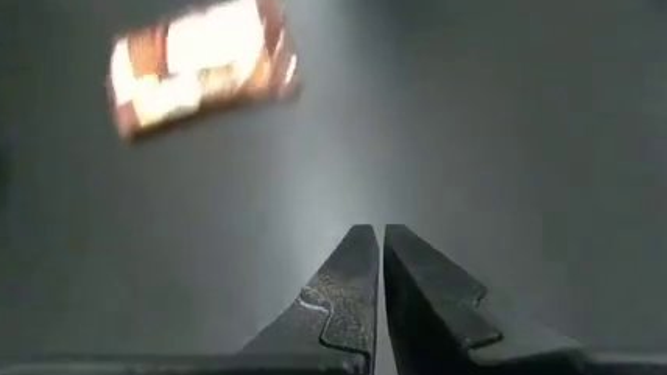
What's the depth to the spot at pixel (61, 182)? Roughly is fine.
About 35 centimetres.
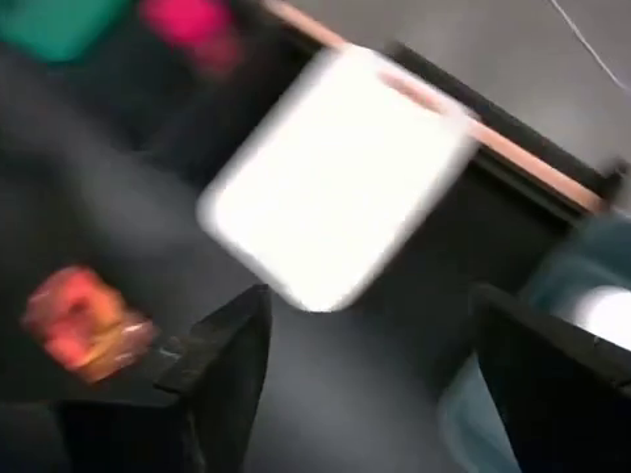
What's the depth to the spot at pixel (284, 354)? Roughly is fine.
About 39 centimetres.
